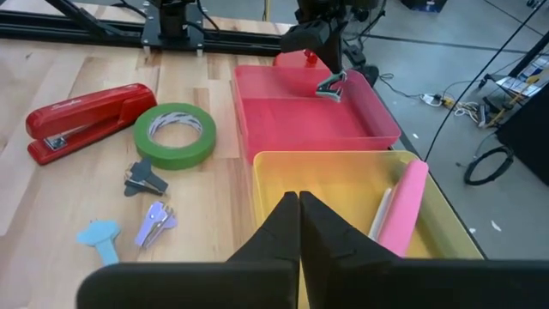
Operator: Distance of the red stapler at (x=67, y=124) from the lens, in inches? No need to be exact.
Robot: 14 in
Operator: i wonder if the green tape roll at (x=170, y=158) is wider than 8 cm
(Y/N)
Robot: Y
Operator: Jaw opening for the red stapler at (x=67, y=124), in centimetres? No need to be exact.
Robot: 6 cm
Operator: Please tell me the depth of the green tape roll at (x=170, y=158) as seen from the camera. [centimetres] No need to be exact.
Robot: 38 cm
